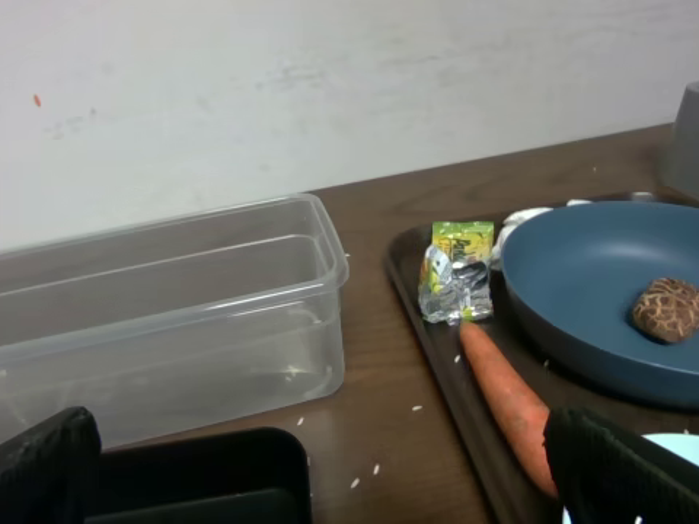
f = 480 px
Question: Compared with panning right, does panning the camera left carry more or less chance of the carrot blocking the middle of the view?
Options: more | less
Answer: less

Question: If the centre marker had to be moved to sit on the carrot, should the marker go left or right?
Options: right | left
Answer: right

